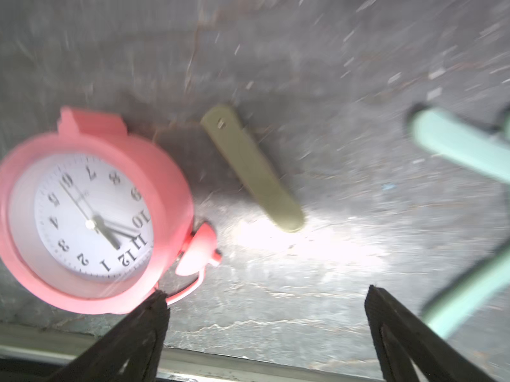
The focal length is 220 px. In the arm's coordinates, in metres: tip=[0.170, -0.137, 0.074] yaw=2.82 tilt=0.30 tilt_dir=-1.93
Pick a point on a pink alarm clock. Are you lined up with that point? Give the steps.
Pink alarm clock: pixel (88, 212)
Where the gripper would land: (267, 235)
Offset right in the image ≈ -0.115 m
Offset up in the image ≈ 0.025 m
Image right, in the arm's axes = (cos(yaw), sin(yaw)) = (cos(2.82), sin(2.82)) = (-0.949, 0.316)
Image up, in the arm's axes = (-sin(yaw), cos(yaw)) = (-0.316, -0.949)
Move = offset right · image right + offset up · image up = -0.115 · (-0.949, 0.316) + 0.025 · (-0.316, -0.949) = (0.101, -0.060) m
New position = tip + move = (0.170, -0.137) + (0.101, -0.060) = (0.271, -0.197) m
Distance to move = √(0.101² + (-0.060)²) = 0.117 m
Lined up (within 0.02 m)? 0.117 ≥ 0.02, so no
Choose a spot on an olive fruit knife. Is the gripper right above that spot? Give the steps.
Olive fruit knife: pixel (252, 172)
Where the gripper would land: (267, 235)
Offset right in the image ≈ -0.010 m
Offset up in the image ≈ 0.047 m
Image right, in the arm's axes = (cos(yaw), sin(yaw)) = (cos(2.82), sin(2.82)) = (-0.949, 0.316)
Image up, in the arm's axes = (-sin(yaw), cos(yaw)) = (-0.316, -0.949)
Move = offset right · image right + offset up · image up = -0.010 · (-0.949, 0.316) + 0.047 · (-0.316, -0.949) = (-0.005, -0.048) m
New position = tip + move = (0.170, -0.137) + (-0.005, -0.048) = (0.165, -0.185) m
Distance to move = √((-0.005)² + (-0.048)²) = 0.048 m
Lined up (within 0.02 m)? 0.048 ≥ 0.02, so no
